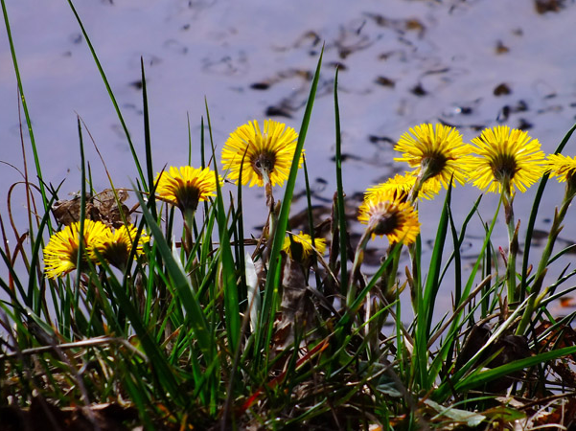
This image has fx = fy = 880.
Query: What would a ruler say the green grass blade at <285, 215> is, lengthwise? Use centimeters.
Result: 11.3
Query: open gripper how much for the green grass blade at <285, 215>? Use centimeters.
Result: 0.3
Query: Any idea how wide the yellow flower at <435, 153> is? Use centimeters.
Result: 3.2
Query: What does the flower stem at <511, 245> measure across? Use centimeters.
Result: 0.4
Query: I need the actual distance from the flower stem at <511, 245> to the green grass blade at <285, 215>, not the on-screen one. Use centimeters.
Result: 11.0
